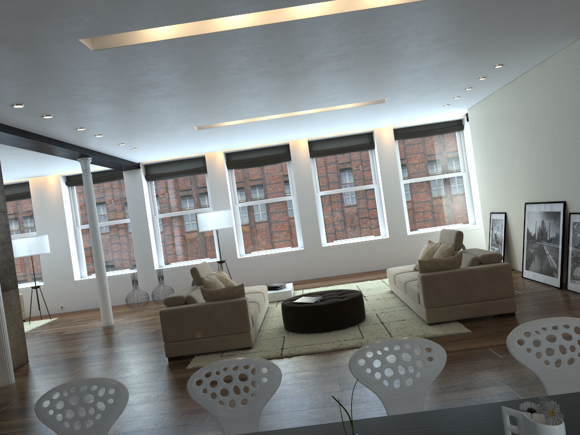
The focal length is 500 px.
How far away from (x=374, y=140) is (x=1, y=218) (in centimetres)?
735

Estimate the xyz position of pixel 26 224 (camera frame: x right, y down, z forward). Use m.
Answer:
(-5.98, 0.15, 11.40)

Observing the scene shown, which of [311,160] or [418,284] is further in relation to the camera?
[311,160]

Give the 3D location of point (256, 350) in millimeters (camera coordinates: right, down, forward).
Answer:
(-374, 1473, 5569)

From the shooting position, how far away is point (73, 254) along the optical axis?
36.5 feet

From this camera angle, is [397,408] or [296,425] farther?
[296,425]

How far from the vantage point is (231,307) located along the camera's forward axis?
5631mm

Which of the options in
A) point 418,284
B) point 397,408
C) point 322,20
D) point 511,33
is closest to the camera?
point 397,408

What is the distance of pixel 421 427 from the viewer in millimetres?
1598

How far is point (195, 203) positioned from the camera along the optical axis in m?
11.3

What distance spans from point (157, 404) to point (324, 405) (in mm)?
1510

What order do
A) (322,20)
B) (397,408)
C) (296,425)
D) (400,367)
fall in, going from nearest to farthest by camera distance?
1. (397,408)
2. (296,425)
3. (322,20)
4. (400,367)

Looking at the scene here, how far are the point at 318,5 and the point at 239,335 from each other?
3.51 metres

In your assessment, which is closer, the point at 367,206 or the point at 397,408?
the point at 397,408

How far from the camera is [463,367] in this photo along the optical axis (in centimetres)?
417

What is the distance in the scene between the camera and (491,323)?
5.39 m

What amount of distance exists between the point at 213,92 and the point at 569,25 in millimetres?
3876

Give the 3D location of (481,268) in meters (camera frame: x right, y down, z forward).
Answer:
(2.11, 0.57, 5.54)

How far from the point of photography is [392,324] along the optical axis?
5858mm

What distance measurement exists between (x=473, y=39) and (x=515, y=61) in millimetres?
1540

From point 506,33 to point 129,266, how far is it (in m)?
8.97

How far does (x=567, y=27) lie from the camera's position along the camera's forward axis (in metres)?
5.26

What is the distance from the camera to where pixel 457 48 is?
17.9 ft
